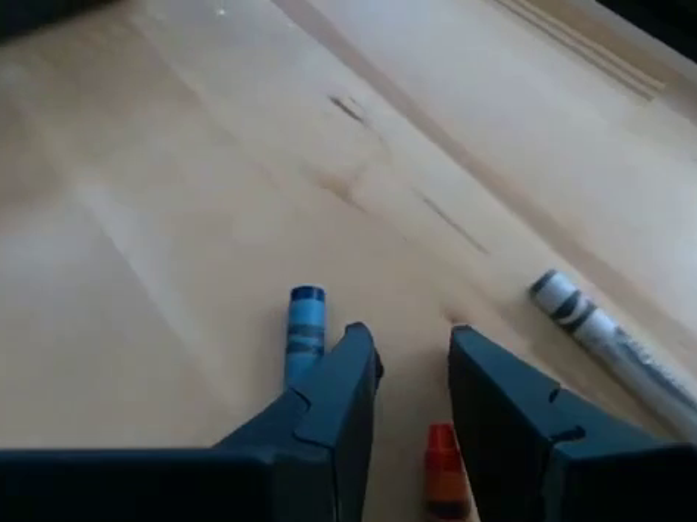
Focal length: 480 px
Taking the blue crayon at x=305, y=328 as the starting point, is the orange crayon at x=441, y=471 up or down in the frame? Down.
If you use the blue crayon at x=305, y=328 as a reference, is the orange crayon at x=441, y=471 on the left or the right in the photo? Right.
